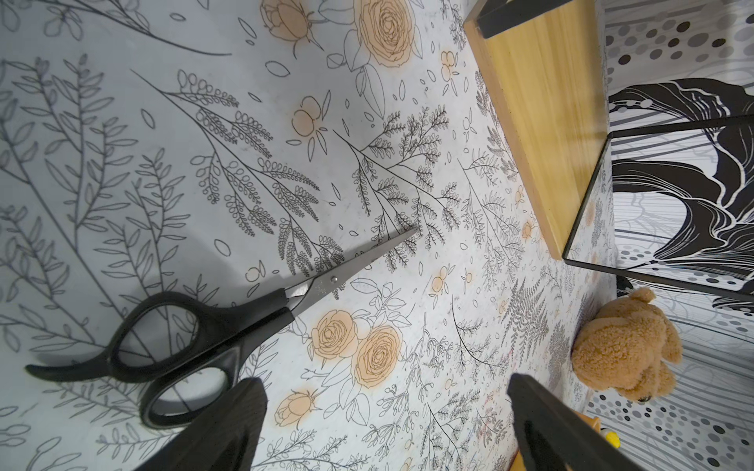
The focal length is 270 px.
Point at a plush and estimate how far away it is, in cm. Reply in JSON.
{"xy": [624, 344], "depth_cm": 41.7}
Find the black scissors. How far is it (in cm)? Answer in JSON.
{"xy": [234, 329], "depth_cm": 10.8}
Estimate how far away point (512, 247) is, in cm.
27.0
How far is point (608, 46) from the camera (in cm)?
37.1
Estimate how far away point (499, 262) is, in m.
0.257
